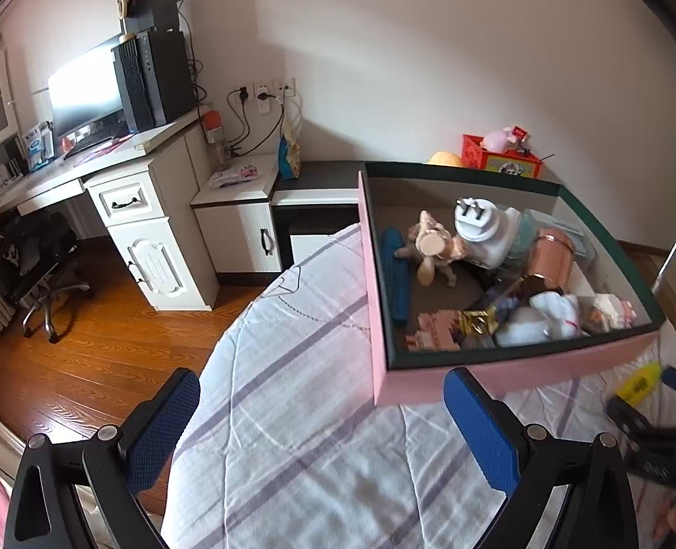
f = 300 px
Give me the depth of the spot at pixel (x=139, y=229). (in inches) Round it. Spell it out.
Answer: Thirty-three inches
Give me the depth of the spot at pixel (x=565, y=245). (in inches) Round it. Spell it out.
Answer: Eight inches
Give me the depth of the spot at pixel (x=125, y=290). (in inches) Round it. Spell it out.
Answer: Forty-eight inches
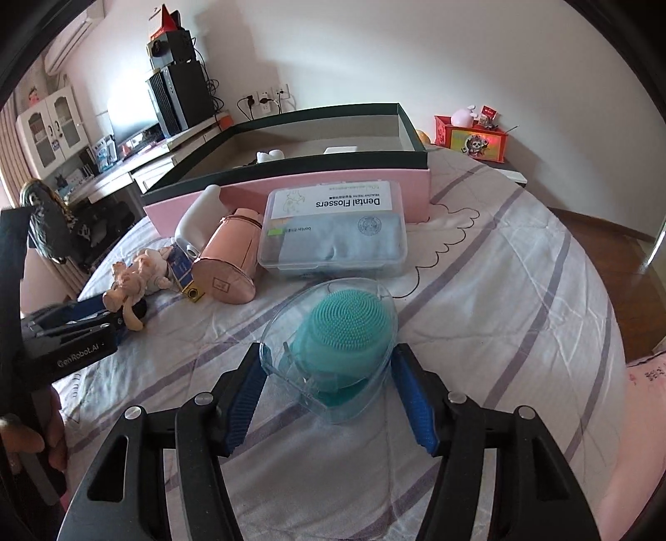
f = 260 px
Give me the depth of the spot at pixel (x=327, y=246). (in inches) Round it. Spell it out.
Answer: Six inches
Give me the depth of the spot at pixel (x=465, y=236). (in inches) Round it. Spell it out.
Answer: Seven inches
Give me the depth of the spot at pixel (x=273, y=112). (in inches) Round it. Spell it out.
Answer: Forty-four inches
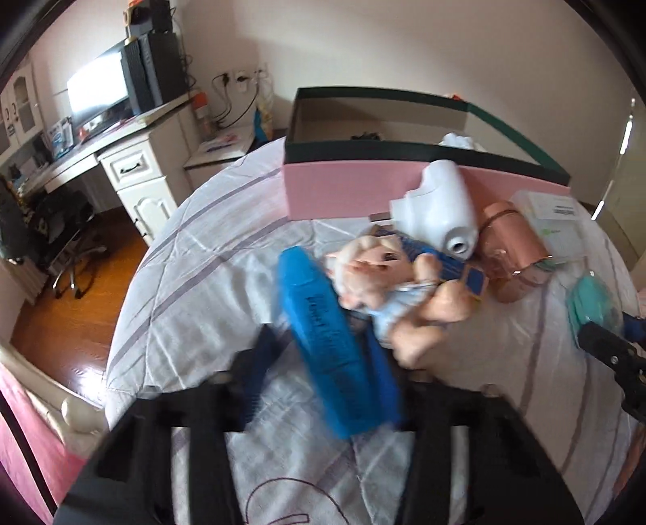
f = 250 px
Give me the depth of the spot at pixel (x=405, y=269). (in inches) Round it. Spell it out.
Answer: Four inches
Give me the depth of the spot at pixel (x=194, y=71). (in inches) Round it. Spell it out.
Answer: Thirty-four inches
Give me the depth of the spot at pixel (x=486, y=113). (in inches) Round it. Spell it out.
Answer: Ten inches
